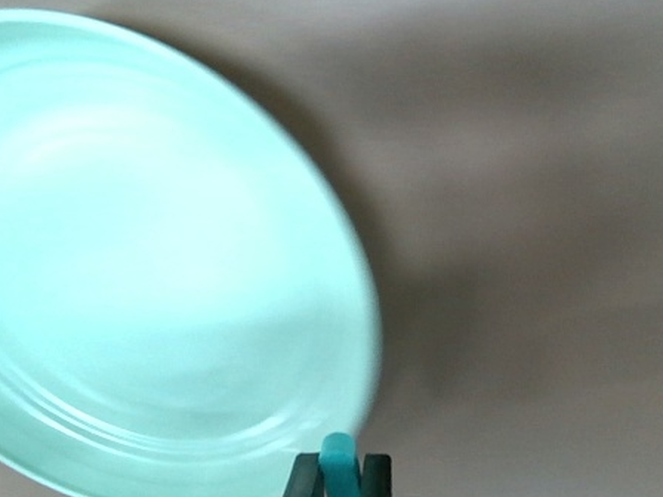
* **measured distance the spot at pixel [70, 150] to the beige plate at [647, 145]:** not in view
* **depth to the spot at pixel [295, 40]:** 17.8 cm
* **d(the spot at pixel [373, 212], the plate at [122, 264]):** 9.7 cm
